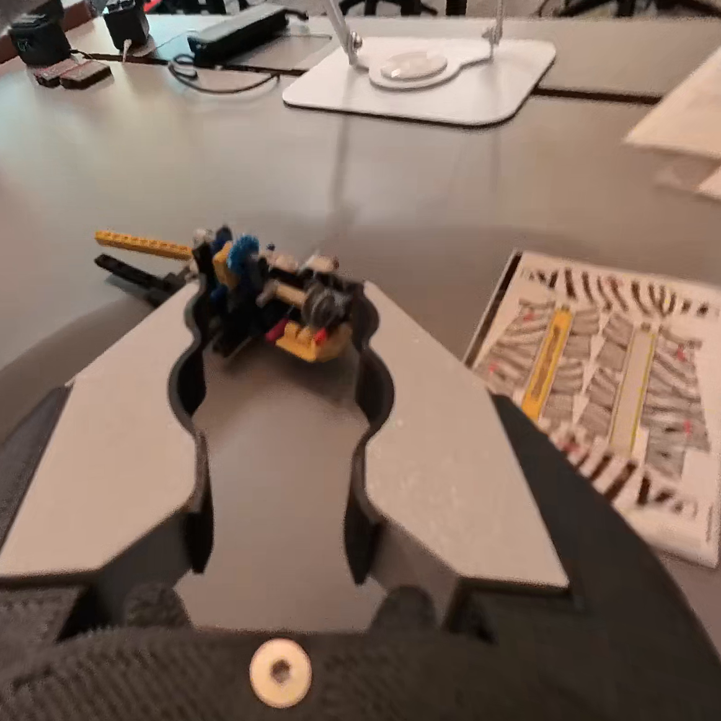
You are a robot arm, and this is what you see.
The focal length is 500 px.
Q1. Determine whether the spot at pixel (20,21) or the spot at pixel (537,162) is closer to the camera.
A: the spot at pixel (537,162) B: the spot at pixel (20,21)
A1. A: the spot at pixel (537,162)

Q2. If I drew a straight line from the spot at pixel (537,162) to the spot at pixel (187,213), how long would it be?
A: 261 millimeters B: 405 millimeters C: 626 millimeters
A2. A: 261 millimeters

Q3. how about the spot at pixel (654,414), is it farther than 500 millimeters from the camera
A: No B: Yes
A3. A: No

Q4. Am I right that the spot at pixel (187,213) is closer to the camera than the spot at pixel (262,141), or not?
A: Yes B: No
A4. A: Yes

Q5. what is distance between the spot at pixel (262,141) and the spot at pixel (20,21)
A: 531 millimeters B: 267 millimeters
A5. A: 531 millimeters

